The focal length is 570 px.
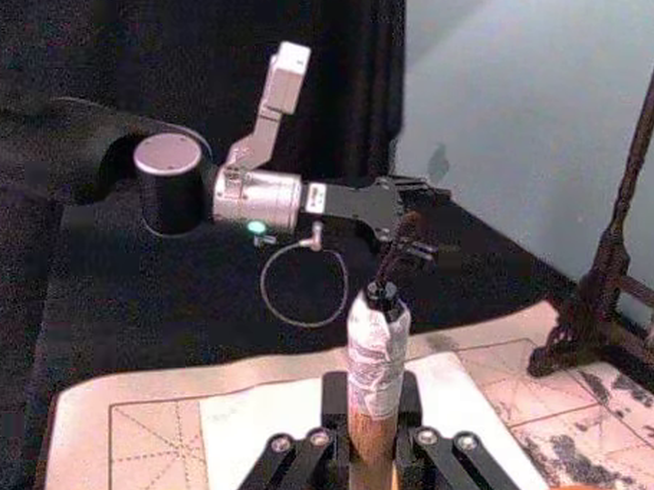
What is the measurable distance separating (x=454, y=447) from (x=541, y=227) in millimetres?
688

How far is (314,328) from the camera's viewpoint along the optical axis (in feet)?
1.910

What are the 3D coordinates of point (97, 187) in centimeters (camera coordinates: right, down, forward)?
(-20.6, -5.2, 51.0)

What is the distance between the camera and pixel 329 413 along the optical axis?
0.147 m

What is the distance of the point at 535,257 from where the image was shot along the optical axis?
2.517ft

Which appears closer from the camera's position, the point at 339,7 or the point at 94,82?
the point at 94,82

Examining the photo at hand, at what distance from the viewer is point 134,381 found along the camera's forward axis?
489mm

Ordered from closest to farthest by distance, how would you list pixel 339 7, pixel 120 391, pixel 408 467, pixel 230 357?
pixel 408 467 < pixel 120 391 < pixel 230 357 < pixel 339 7

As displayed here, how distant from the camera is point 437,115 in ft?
3.226

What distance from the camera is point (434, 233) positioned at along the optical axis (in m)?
0.835

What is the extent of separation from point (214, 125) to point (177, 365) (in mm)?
628

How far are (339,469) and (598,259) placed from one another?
1.409ft

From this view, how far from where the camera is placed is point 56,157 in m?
0.493

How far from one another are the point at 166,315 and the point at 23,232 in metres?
0.507

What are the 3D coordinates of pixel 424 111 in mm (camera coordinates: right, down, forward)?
(180, -247, 1026)

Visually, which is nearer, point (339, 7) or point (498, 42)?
point (498, 42)

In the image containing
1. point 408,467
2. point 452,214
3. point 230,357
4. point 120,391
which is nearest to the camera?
point 408,467

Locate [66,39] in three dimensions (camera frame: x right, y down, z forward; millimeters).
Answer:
(-418, -331, 896)

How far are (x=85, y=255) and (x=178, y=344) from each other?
0.766 feet

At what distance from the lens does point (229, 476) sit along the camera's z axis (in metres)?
0.404

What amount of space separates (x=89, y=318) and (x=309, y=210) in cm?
24.9

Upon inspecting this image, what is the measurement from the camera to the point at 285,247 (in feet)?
2.383

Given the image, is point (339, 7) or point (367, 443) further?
point (339, 7)
